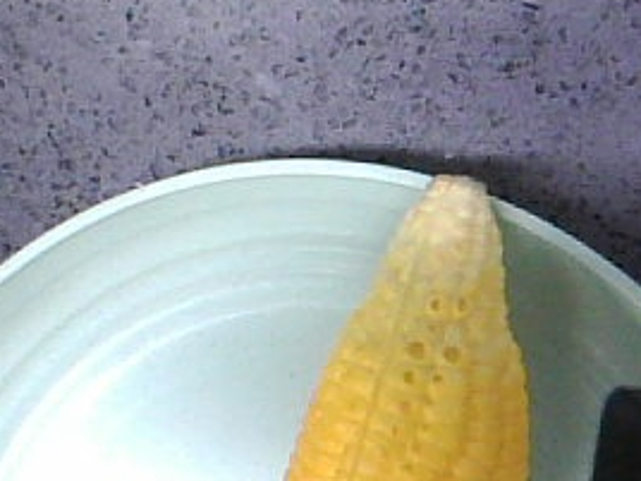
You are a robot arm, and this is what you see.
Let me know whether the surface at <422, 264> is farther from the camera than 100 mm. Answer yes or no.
Yes.

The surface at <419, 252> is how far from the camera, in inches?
8.4 in.

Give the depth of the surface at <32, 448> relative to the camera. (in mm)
The surface at <32, 448> sits about 244 mm away.

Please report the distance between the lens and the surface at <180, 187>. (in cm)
The camera is 23.1 cm from the surface at <180, 187>.

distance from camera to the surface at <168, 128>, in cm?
It's about 25.8 cm away.

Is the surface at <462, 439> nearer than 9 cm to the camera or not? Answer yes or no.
No.

